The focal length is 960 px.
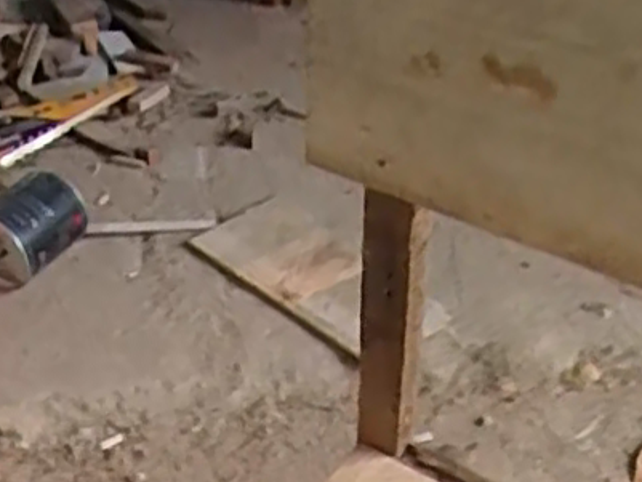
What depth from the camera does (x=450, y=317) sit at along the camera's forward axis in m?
1.145

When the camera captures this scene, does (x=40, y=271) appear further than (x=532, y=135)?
Yes

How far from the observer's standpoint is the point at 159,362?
42.53 inches

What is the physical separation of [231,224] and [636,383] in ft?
1.806

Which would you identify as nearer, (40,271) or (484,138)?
(484,138)

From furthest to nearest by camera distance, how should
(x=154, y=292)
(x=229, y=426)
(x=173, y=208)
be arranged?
1. (x=173, y=208)
2. (x=154, y=292)
3. (x=229, y=426)

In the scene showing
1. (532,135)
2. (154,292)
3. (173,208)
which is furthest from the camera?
(173,208)

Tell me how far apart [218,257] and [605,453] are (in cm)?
52.6

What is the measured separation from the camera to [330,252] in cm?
122.1

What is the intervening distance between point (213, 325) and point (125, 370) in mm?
114

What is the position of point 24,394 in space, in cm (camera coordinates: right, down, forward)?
(-32.9, 17.1, 104.1)

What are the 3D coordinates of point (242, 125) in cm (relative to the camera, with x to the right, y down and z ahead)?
(-13.2, -19.3, 160.8)

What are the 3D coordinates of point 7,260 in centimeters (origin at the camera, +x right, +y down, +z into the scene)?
(-39.6, 2.4, 118.4)

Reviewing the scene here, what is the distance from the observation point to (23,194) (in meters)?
1.199

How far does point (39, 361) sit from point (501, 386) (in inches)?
20.93

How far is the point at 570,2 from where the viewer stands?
1.269ft

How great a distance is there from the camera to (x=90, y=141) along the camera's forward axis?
1.542m

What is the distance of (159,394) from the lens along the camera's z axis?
106.1cm

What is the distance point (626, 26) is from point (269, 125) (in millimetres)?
1253

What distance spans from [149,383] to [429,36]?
2.374 feet

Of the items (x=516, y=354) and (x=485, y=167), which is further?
(x=516, y=354)

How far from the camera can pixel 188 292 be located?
46.77 inches

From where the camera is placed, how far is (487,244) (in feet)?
4.126
